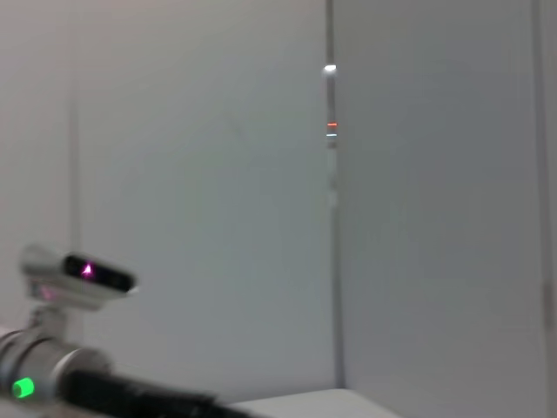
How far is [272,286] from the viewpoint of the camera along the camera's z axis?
3.144 ft

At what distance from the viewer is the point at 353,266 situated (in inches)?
37.49

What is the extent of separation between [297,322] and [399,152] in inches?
14.44

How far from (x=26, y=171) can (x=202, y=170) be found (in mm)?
267

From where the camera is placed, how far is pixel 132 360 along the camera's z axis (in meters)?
0.85

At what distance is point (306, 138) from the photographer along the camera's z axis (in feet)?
3.26

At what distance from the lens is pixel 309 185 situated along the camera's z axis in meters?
0.99

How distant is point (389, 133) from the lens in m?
0.86

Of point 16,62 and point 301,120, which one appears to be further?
point 301,120

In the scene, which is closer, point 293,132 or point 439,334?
point 439,334

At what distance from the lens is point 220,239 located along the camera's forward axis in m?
0.92

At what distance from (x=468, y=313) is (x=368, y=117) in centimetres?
37.0

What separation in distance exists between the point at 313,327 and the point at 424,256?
293 millimetres

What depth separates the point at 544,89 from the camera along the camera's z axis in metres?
0.62

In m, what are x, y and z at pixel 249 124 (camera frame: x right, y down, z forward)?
(-0.063, -0.153, 0.943)

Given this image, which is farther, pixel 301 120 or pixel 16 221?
pixel 301 120

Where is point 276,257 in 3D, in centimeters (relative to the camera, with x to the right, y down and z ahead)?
(-1.5, 8.6, 96.2)

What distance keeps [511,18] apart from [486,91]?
3.54 inches

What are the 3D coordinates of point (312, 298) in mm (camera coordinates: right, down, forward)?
(54, 166, 994)

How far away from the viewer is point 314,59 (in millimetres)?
1001

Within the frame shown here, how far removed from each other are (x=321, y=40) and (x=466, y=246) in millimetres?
500
